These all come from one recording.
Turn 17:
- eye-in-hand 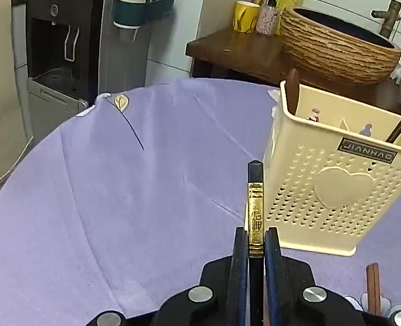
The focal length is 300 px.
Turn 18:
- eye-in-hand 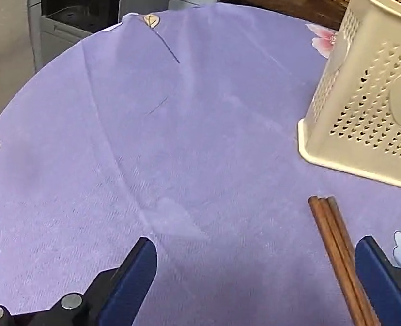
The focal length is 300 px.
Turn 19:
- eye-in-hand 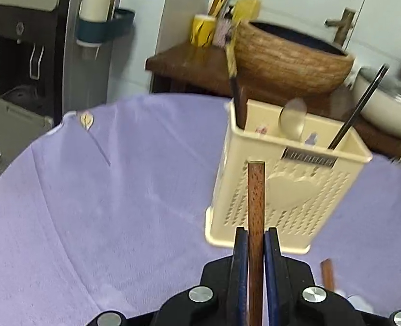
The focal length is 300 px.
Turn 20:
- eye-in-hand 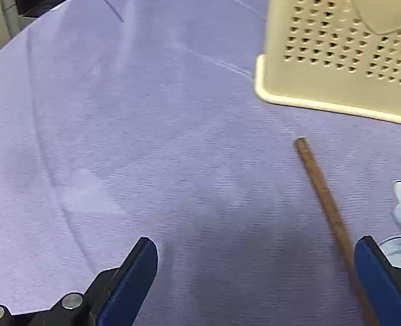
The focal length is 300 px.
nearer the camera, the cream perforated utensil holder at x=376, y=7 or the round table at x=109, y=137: The cream perforated utensil holder.
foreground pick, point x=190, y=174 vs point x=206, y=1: Point x=190, y=174.
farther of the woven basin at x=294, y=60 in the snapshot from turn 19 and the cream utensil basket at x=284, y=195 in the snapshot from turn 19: The woven basin.
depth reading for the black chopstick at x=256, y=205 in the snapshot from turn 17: 0.125 m.
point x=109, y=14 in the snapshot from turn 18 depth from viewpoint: 0.658 m.
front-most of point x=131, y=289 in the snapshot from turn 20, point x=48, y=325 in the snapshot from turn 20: Point x=48, y=325 in the snapshot from turn 20.
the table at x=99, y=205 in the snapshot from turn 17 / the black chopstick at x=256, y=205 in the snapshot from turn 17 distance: 0.232 m.
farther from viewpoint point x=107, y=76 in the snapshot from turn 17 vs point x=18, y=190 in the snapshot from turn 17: Point x=107, y=76 in the snapshot from turn 17.
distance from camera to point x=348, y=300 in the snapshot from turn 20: 0.119 m.
